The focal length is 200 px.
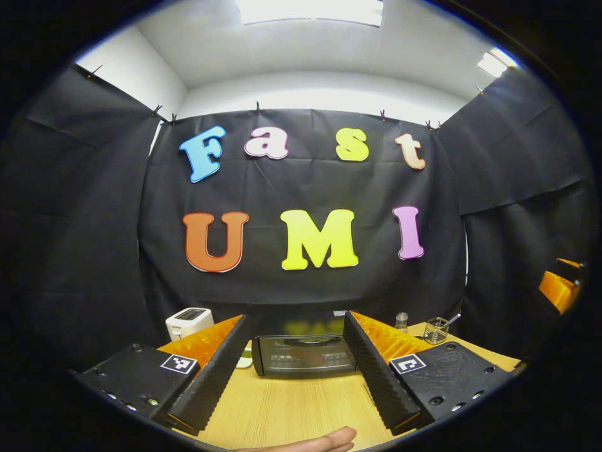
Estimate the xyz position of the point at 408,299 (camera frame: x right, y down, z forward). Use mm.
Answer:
(511, 389, 792)

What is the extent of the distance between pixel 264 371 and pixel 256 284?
16.23 inches

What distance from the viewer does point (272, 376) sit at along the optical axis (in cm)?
41.1

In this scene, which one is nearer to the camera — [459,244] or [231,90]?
[459,244]

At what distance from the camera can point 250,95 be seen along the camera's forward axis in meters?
1.454

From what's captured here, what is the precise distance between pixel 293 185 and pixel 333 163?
0.757 ft

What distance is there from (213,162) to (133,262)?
641 millimetres

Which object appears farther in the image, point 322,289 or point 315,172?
point 315,172

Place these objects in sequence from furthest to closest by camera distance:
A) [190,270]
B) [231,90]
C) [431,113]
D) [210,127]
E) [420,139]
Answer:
[231,90]
[431,113]
[420,139]
[210,127]
[190,270]

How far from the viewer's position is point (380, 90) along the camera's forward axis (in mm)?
1302

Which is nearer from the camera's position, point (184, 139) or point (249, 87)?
point (184, 139)

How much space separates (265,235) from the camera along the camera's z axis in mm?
823

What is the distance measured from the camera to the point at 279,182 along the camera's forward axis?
2.895 feet

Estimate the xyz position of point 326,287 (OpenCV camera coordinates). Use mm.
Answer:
(104, 282, 776)

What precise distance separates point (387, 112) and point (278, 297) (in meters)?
1.427

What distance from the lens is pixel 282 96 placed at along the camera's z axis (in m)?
1.457

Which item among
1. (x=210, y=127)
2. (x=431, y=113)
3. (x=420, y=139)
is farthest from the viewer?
(x=431, y=113)

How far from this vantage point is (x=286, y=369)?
42.4cm

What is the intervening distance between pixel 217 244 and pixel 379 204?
2.451 ft

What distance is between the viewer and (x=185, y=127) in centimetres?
85.2

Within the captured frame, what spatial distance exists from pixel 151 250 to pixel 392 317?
114.3 cm

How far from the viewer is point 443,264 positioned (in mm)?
828

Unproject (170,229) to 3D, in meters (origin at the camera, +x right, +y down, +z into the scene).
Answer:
(-0.578, 0.014, 0.752)
